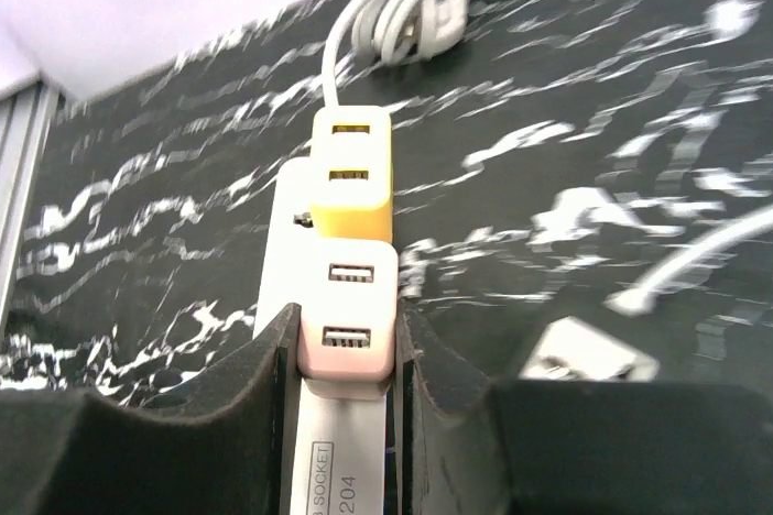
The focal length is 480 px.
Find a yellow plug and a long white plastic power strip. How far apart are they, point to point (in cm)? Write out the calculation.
Yellow plug: at (349, 151), depth ≈ 14.9 cm
Long white plastic power strip: at (344, 424), depth ≈ 14.3 cm
Offset across the image ≈ 8.3 cm
Depth offset = 14.9 − 14.3 = 0.6 cm
Distance = √(offset across the image² + depth offset²) = √(8.3² + 0.6²) = 8.3 cm
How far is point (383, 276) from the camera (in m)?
0.135
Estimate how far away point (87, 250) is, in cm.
32.3
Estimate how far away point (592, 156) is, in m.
0.235
